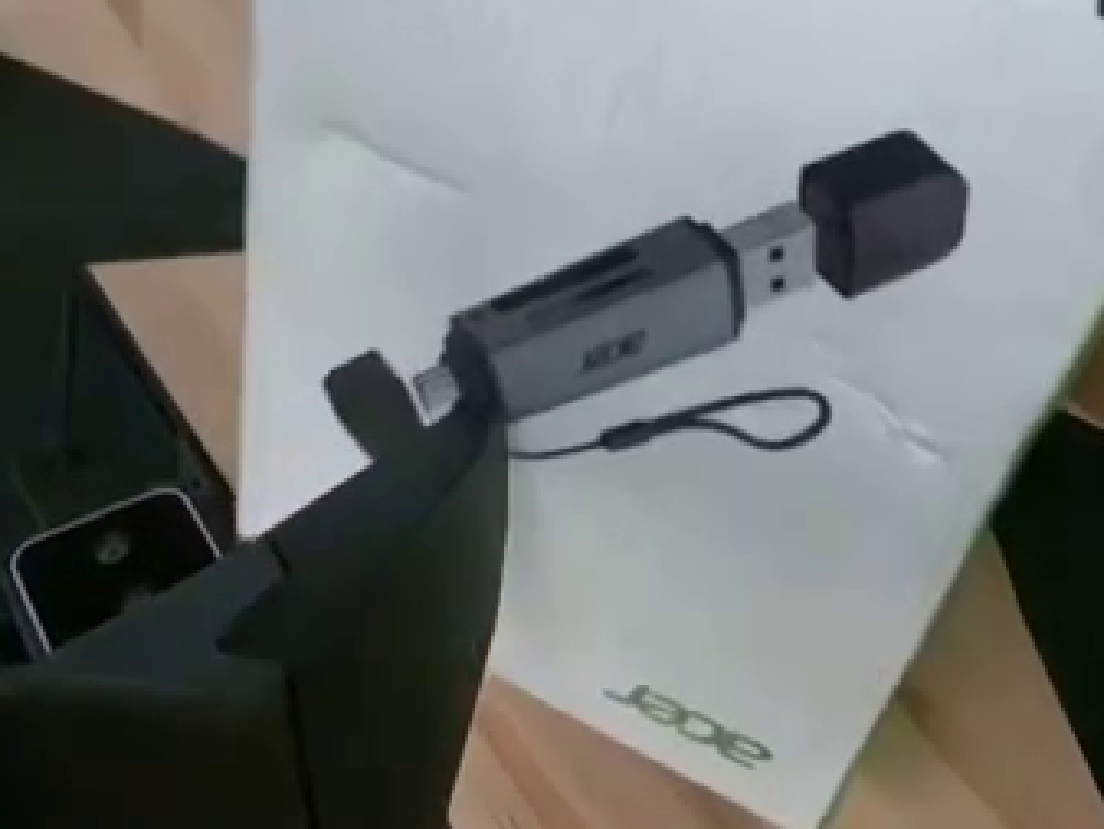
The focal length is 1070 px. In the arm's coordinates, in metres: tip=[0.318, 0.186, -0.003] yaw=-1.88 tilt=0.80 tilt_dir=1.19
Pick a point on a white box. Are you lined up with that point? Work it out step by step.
White box: pixel (715, 286)
Where the gripper would land if lowered vertically: (774, 438)
Gap right in the image ≈ 0.002 m
Gap up in the image ≈ 0.020 m
Image right, in the arm's axes = (cos(yaw), sin(yaw)) = (cos(-1.88), sin(-1.88)) = (-0.304, -0.953)
Image up, in the arm's axes = (-sin(yaw), cos(yaw)) = (0.953, -0.304)
Move = gap right · image right + gap up · image up = 0.002 · (-0.304, -0.953) + 0.020 · (0.953, -0.304) = (0.018, -0.008) m
Goal = tip + move = (0.318, 0.186) + (0.018, -0.008) = (0.336, 0.178) m
Distance to move = √(0.018² + (-0.008)²) = 0.01970 m
Lined up (within 0.02 m)? 0.01970 < 0.02, so yes
